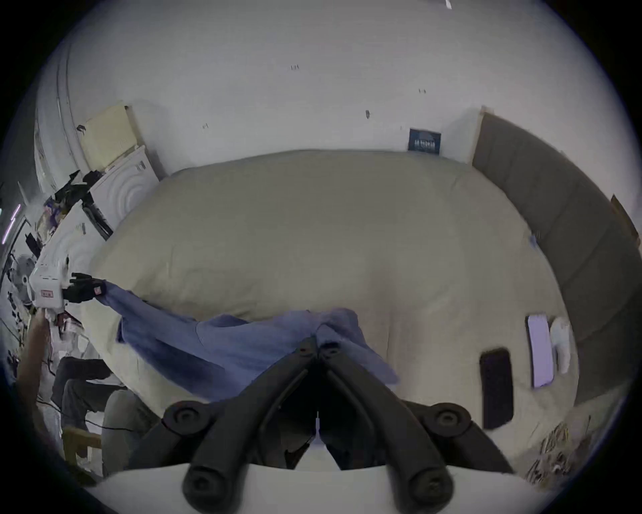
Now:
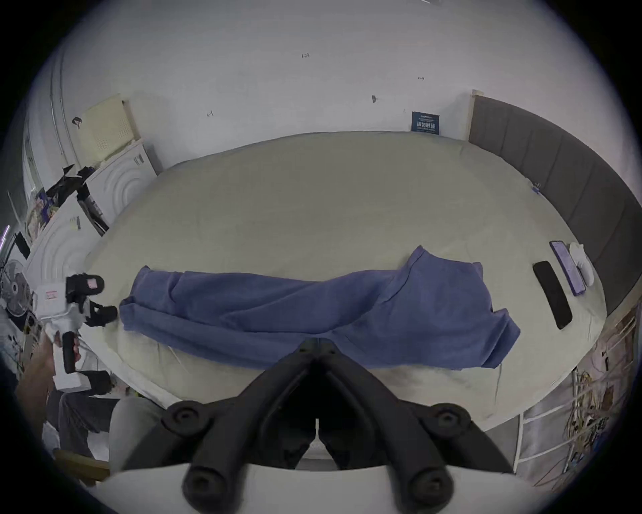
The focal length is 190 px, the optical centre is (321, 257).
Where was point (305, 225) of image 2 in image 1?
[246, 283]
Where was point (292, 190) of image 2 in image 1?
[250, 236]
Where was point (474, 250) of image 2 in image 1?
[400, 335]
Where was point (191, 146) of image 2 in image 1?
[191, 155]
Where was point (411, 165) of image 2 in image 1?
[380, 207]
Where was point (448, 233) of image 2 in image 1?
[378, 311]
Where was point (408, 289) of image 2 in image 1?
hidden
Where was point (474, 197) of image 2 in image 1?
[439, 257]
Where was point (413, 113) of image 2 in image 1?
[411, 131]
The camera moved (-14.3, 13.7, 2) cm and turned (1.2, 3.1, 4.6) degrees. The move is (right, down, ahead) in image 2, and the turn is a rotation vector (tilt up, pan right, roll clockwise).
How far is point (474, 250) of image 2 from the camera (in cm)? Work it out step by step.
Match in image 1: (400, 335)
Lens distortion: too large to triangulate
Depth by eye: about 26.5 cm
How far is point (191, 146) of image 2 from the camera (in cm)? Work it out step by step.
Match in image 1: (191, 155)
Lens distortion: too large to triangulate
Depth by eye: about 96.5 cm
